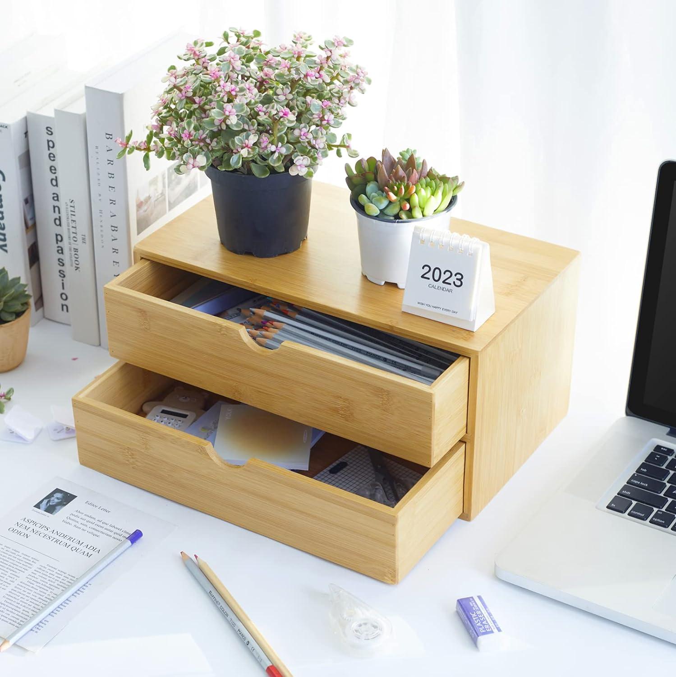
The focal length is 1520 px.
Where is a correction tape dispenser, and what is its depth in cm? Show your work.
Pixel: (359, 623)
Opposite edges: (328, 586), (383, 650)
Size in the image = sqrt((383 - 328)^2 + (650 - 586)^2) = 84 px
Physical size ≈ 6.4 cm
Distance from the camera = focal length * physical size / size in the image = 1520 * 6.4 / 84 = 115.8 cm
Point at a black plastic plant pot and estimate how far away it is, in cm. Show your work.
Pixel: (260, 211)
Opposite edges: (214, 200), (306, 223)
Size in the image = sqrt((306 - 214)^2 + (223 - 200)^2) = 95 px
Physical size ≈ 7.9 cm
Distance from the camera = focal length * physical size / size in the image = 1520 * 7.9 / 95 = 126.4 cm
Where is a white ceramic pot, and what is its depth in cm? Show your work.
Pixel: (390, 243)
Opposite edges: (362, 265), (457, 196)
Size in the image = sqrt((457 - 362)^2 + (265 - 196)^2) = 117 px
Physical size ≈ 9.4 cm
Distance from the camera = focal length * physical size / size in the image = 1520 * 9.4 / 117 = 122.1 cm
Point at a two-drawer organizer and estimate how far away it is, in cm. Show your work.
Pixel: (330, 385)
Opposite edges: (80, 392), (567, 392)
Size in the image = 567 - 80 = 487 px
Physical size ≈ 39.9 cm
Distance from the camera = focal length * physical size / size in the image = 1520 * 39.9 / 487 = 124.5 cm
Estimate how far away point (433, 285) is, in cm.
118.0
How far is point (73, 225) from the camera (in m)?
1.443
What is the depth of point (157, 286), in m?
1.332
